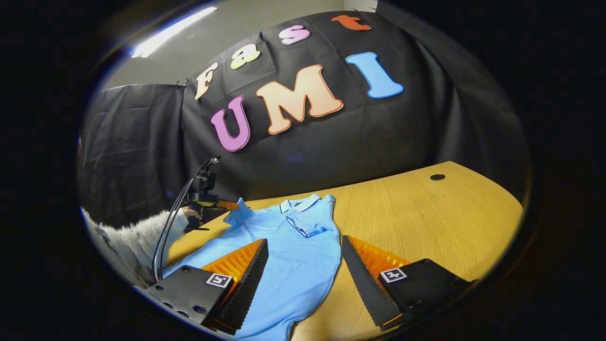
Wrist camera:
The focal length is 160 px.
Input: please estimate depth for the spot at pixel column 218, row 176
Output: 34 in
Input: Say whether the spot at pixel column 248, row 218 is located less than 10 in from the camera that shot this. (yes/no)
Output: No
Input: Depth of the spot at pixel column 369, row 214 from the viewer?
Output: 13 in
Input: how far apart the spot at pixel column 369, row 214 and the spot at pixel column 218, row 176
Output: 36 in
Input: camera to the spot at pixel column 254, row 158 distance pls
Output: 30 in
Input: How far do you reckon the spot at pixel column 248, row 218 is from the spot at pixel column 254, row 158?
Output: 14 in
Input: what is distance of the spot at pixel column 351, row 130 to the camera
Output: 23 in
Input: What's the 3D distance the spot at pixel column 374, row 88 to the spot at pixel column 252, row 137?
Output: 25 in
